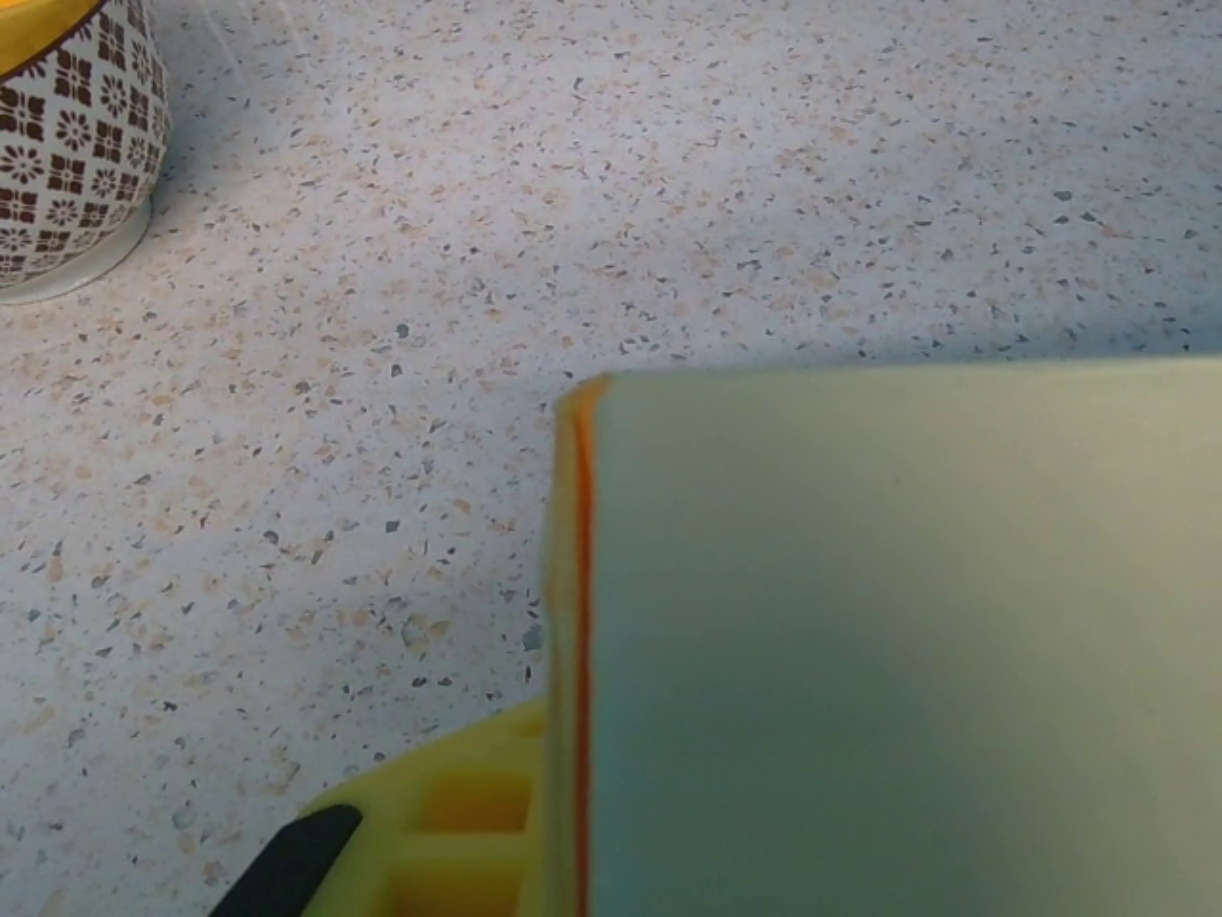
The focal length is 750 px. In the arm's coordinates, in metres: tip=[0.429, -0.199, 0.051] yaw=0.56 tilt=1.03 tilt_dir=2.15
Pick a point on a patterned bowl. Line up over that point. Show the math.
Patterned bowl: pixel (83, 71)
Going straight down, the gripper lands at: (630, 779)
Gap right in the picture: about -0.109 m
Gap up in the picture: about 0.124 m
Picture right, in the arm's axes = (cos(yaw), sin(yaw)) = (cos(0.56), sin(0.56)) = (0.847, 0.531)
Picture up, in the arm's axes = (-sin(yaw), cos(yaw)) = (-0.531, 0.847)
Move = gap right * picture right + gap up * picture up = -0.109 * (0.847, 0.531) + 0.124 * (-0.531, 0.847) = (-0.158, 0.047) m
Target = tip + move = (0.429, -0.199) + (-0.158, 0.047) = (0.271, -0.152) m
Length of the move = sqrt((-0.158)^2 + 0.047^2) = 0.165 m
Lined up already (within 0.02 m)? 0.165 >= 0.02, so no
